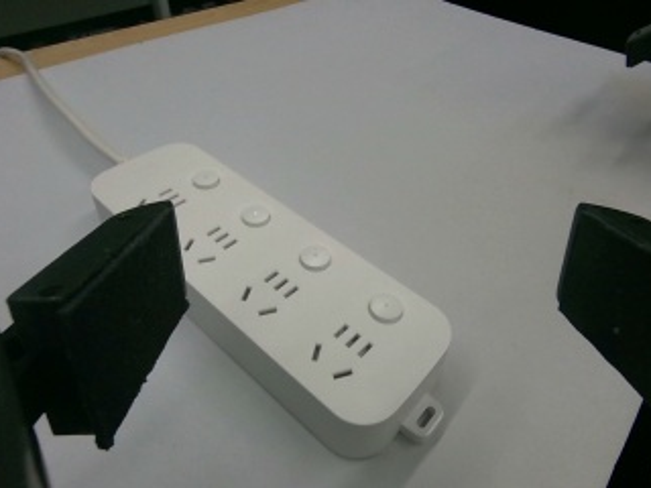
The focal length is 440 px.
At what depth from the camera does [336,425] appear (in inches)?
6.42

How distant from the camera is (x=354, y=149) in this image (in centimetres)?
33.9

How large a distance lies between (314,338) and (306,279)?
0.03 meters

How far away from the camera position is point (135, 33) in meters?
0.52

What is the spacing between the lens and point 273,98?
1.287 feet

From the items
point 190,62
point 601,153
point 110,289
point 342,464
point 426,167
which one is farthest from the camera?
point 190,62

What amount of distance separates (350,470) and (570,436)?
0.317ft

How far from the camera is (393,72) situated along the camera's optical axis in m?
0.45

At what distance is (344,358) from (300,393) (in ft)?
0.07

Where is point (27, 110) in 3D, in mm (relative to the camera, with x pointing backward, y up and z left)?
(-355, 106, 236)

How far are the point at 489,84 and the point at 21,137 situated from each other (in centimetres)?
40.8

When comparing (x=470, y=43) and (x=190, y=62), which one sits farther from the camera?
(x=470, y=43)

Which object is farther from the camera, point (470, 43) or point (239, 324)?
point (470, 43)

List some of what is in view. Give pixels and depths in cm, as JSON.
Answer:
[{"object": "strip", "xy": [283, 285], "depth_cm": 20.0}]

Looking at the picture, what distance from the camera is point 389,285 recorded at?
202mm

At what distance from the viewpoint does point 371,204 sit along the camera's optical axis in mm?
292

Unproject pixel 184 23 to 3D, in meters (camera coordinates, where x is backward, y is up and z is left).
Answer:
(-0.546, 0.271, 0.173)

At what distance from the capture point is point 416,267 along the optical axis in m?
0.25
